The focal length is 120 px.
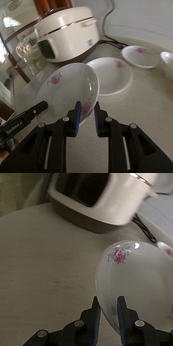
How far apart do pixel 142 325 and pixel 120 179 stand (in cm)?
20.9

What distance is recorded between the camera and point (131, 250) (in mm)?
156

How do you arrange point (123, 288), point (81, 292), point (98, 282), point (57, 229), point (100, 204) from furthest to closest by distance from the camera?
point (57, 229), point (100, 204), point (81, 292), point (123, 288), point (98, 282)

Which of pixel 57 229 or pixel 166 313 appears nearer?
pixel 166 313

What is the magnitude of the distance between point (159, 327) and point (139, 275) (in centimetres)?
7.2

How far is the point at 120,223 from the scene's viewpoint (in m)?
0.251

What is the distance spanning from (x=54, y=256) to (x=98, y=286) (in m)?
0.117

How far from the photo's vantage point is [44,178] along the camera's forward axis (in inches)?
15.03

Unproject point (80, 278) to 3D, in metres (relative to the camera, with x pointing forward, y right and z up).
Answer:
(0.189, -0.010, -0.029)

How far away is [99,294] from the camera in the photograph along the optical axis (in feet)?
0.330

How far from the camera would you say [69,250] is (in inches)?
8.77

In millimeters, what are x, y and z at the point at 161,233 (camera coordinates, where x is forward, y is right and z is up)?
(410, 289, 109)

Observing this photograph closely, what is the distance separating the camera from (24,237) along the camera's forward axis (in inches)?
7.93

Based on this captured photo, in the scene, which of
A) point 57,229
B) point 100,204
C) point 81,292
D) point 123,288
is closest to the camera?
point 123,288

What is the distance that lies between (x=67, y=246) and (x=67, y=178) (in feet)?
0.440

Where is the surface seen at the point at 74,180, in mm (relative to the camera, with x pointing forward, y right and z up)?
(196, -29, 147)

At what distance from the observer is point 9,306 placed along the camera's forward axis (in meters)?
0.122

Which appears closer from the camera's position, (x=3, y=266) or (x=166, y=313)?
(x=166, y=313)

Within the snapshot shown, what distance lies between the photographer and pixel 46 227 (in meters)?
0.240

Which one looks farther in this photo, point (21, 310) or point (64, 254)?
point (64, 254)

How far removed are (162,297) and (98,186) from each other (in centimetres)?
20.3

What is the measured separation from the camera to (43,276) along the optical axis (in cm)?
16.8

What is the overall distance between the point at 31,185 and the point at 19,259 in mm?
402
